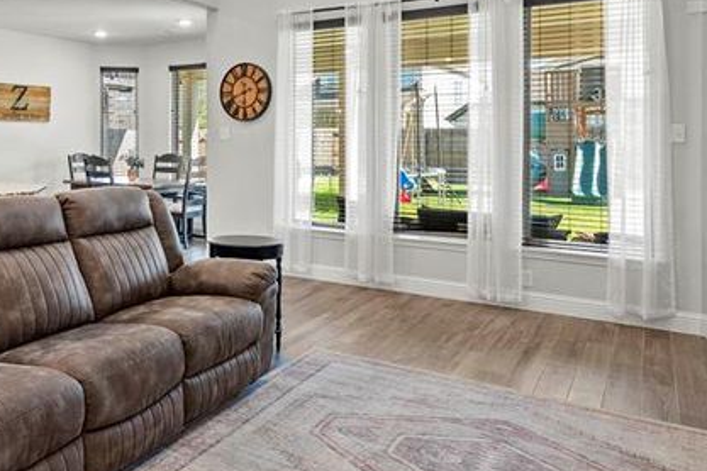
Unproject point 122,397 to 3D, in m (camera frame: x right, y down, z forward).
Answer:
(-0.87, 0.59, 2.41)

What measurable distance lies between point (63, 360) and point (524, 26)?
4099 mm

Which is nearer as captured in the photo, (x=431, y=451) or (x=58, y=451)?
(x=58, y=451)

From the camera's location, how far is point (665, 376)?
3992 mm

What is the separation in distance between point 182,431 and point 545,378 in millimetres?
2021

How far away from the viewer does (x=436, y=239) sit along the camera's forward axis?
220 inches

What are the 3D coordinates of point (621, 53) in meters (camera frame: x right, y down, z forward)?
(1.81, -1.29, 4.66)

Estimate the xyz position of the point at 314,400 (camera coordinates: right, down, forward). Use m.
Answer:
(-0.22, 0.78, 3.33)

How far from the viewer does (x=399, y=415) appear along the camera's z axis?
3246 mm

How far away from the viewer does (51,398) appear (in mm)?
2110

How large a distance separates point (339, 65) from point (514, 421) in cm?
350

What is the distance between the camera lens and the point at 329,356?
3.97m

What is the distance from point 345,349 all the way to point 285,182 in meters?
2.26

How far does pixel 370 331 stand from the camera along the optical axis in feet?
14.9

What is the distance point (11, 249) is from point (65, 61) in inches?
263

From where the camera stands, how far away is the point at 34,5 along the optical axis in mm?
6029

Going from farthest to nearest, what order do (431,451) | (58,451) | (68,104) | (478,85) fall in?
(68,104)
(478,85)
(431,451)
(58,451)

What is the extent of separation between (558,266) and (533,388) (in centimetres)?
167

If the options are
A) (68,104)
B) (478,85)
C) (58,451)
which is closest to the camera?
(58,451)

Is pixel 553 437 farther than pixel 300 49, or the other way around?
pixel 300 49

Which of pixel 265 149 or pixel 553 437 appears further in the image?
pixel 265 149

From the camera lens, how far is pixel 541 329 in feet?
15.7

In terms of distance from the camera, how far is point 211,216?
6.50 metres
